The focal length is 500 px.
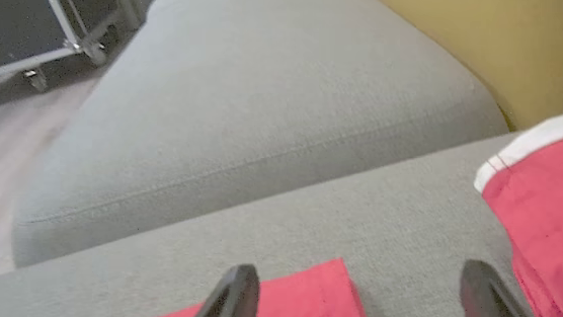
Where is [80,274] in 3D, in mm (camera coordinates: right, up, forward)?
(-129, -76, 332)

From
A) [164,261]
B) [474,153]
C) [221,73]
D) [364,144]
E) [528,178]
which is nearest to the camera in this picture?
[528,178]

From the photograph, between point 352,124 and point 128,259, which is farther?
point 352,124

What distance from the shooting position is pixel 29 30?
243.4cm

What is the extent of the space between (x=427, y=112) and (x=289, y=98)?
15.3 cm

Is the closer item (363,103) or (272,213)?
(272,213)

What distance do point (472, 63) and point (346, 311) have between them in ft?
1.69

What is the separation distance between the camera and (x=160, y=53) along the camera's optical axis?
0.89 meters

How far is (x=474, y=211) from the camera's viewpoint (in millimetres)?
273

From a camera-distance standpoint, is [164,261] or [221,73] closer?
[164,261]

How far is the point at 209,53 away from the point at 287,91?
239 millimetres

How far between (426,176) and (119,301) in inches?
8.15

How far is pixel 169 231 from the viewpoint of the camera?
0.36 m

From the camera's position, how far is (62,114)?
2.13 meters

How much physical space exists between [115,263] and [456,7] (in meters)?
0.53

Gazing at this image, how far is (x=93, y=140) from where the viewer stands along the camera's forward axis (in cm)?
61.5

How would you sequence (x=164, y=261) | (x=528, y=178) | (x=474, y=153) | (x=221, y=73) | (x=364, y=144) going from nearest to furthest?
1. (x=528, y=178)
2. (x=164, y=261)
3. (x=474, y=153)
4. (x=364, y=144)
5. (x=221, y=73)

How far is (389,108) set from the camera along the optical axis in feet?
1.71

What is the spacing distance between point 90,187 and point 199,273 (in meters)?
0.29

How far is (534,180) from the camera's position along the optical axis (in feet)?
0.66

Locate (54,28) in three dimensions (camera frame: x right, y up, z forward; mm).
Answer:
(-982, 552, 2434)

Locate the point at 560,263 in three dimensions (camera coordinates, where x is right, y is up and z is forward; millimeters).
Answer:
(99, -37, 163)

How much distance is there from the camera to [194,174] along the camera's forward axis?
0.52 meters
